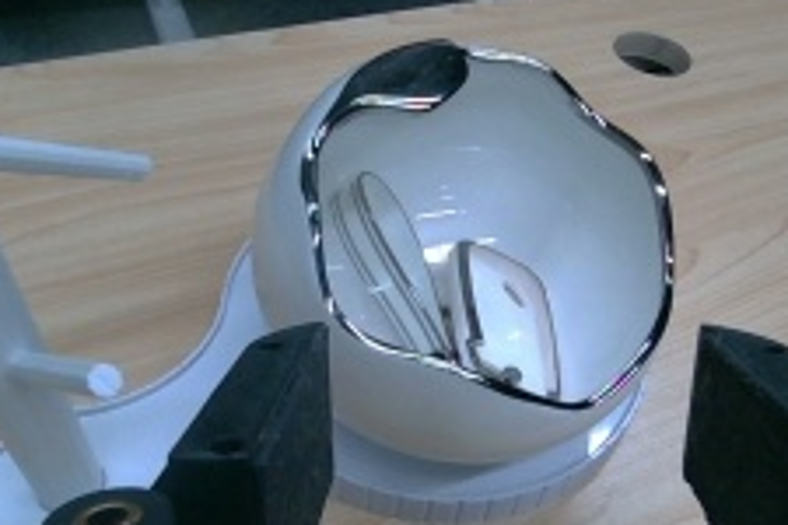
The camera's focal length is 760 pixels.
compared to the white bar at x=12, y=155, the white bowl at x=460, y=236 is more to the right in this shot.
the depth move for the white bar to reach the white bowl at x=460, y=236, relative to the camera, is farther
